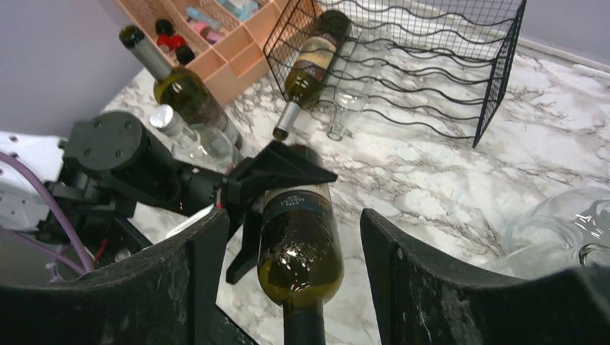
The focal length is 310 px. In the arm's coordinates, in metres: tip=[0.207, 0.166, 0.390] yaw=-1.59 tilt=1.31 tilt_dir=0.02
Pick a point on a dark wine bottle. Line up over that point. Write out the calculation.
Dark wine bottle: pixel (180, 91)
Going straight down, the gripper lands at: (326, 257)
Gap right in the picture ≈ -0.208 m
Gap up in the picture ≈ 0.253 m
Picture right, in the arm's axes = (cos(yaw), sin(yaw)) = (cos(-1.59), sin(-1.59)) = (-0.019, -1.000)
Picture up, in the arm's axes = (-sin(yaw), cos(yaw)) = (1.000, -0.019)
Move = gap right × picture right + gap up × picture up = -0.208 × (-0.019, -1.000) + 0.253 × (1.000, -0.019) = (0.257, 0.203) m
Goal = tip + move = (0.207, 0.166) + (0.257, 0.203) = (0.464, 0.369) m
Length of the move = √(0.257² + 0.203²) = 0.328 m
Already lined up (within 0.02 m)? 0.328 ≥ 0.02, so no
